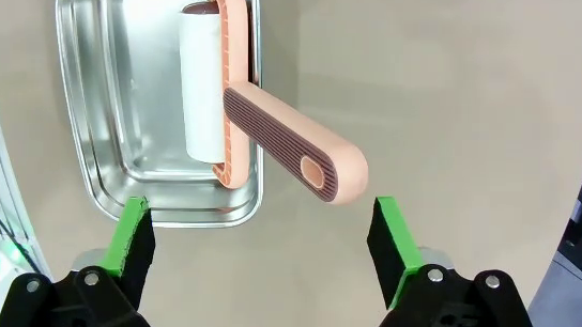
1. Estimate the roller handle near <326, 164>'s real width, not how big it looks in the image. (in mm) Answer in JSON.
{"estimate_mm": 25}
